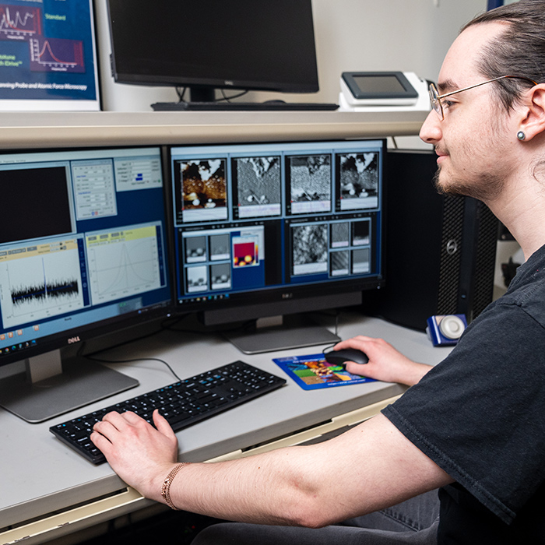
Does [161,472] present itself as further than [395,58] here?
No

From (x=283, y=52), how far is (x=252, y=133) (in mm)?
387

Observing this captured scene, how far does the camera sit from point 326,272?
1525 mm

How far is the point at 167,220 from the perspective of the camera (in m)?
1.34

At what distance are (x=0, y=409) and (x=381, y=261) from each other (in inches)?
39.1

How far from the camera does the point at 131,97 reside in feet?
5.09

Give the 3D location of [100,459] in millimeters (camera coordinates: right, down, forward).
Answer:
(-279, 302, 936)

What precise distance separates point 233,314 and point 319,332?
0.78 ft

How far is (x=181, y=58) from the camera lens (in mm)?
1391

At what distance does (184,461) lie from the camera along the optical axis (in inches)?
38.7

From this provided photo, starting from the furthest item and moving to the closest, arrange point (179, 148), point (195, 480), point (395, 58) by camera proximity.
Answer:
point (395, 58) → point (179, 148) → point (195, 480)

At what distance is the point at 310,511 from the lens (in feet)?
2.53

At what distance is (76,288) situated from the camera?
3.90 feet

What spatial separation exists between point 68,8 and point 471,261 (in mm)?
1155

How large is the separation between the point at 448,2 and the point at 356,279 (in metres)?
1.20

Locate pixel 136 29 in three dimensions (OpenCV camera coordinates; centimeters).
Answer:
(-31, -55, 131)

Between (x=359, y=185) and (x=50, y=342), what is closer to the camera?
(x=50, y=342)

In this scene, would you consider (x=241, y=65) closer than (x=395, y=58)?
Yes

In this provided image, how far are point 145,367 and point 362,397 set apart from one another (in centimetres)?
50

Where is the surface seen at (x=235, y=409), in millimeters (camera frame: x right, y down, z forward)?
(-72, 266, 1128)

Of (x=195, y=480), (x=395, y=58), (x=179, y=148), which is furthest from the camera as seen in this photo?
(x=395, y=58)

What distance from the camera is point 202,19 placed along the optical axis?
1.42 metres

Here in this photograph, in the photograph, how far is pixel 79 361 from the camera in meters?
1.35
